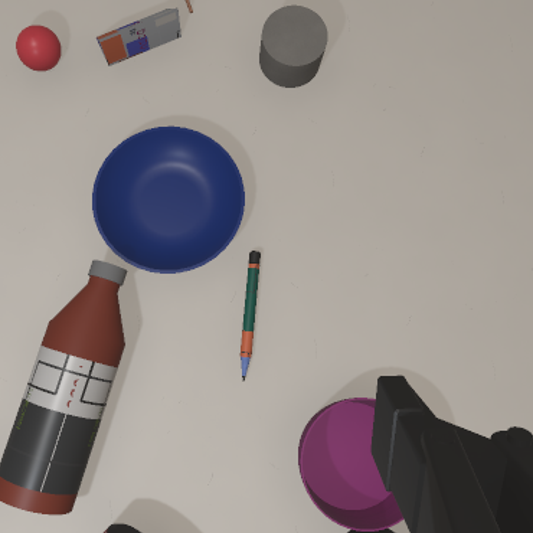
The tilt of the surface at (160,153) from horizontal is 33 degrees.
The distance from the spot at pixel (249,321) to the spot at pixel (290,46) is 245 mm.
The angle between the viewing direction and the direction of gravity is 11 degrees.
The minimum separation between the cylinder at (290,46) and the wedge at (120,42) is 77 mm.
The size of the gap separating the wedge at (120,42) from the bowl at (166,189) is 83 mm.
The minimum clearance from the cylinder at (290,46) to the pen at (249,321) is 162 mm.
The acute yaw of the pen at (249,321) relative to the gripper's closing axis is 83 degrees.
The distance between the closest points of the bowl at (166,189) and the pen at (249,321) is 24 mm.
